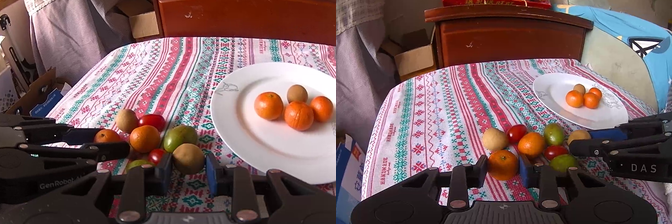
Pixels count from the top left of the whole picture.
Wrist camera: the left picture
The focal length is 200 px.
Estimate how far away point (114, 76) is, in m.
0.356
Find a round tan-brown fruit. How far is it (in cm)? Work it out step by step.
Position in the image: (188, 158)
Opposite edges: (188, 143), (188, 174)
Size in pixels = 174 - 143 = 31 px
True size ~ 2.2 cm
Distance = focal length * true size / size in pixels = 200 * 2.2 / 31 = 14.2 cm
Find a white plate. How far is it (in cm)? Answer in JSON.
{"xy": [244, 144], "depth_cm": 18.1}
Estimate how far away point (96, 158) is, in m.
0.150
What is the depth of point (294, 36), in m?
0.329
